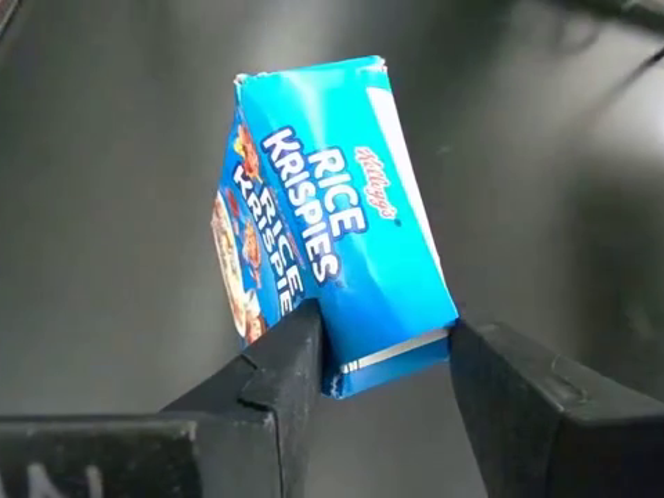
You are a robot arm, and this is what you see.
Input: What's the depth to the blue cereal box at pixel (329, 237)? Report lengths in inches. Use a full sentence.
Output: The camera is separated from the blue cereal box at pixel (329, 237) by 3.7 inches.
Input: Give the depth of the spot at (554, 262) relative to the camera. Report lengths in inches. Use a full sentence.
Output: Seen from the camera, the spot at (554, 262) lies at a depth of 12.4 inches.
Input: Give me the range from the camera to the spot at (558, 140). Report lengths in inches. Use a full sentence.
Output: The depth at the spot at (558, 140) is 13.8 inches.
Input: Distance of the spot at (235, 360) from camera < 1 inch?
Output: no
Input: How far into the scene is the spot at (578, 278), counting from the camera? Report lengths in inches. Use a full sentence.
Output: Looking through the camera, the spot at (578, 278) is about 12.4 inches away.
Input: camera to the spot at (76, 151) distance pls
Report lengths in inches. Use a full sentence.
Output: Looking through the camera, the spot at (76, 151) is about 10.7 inches away.
